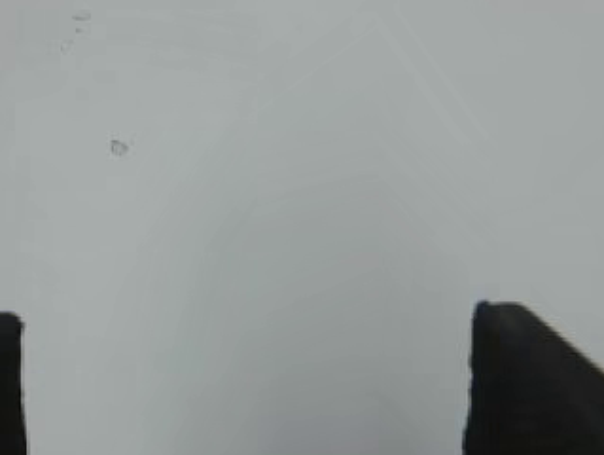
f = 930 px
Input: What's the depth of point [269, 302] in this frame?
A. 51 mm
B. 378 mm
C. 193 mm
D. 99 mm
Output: B.
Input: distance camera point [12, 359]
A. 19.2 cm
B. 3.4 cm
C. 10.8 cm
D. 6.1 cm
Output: C.
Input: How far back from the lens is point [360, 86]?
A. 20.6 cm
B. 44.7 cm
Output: B.
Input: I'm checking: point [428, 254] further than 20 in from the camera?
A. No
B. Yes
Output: A.
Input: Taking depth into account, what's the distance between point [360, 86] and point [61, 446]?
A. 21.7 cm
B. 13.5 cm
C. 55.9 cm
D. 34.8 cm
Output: A.
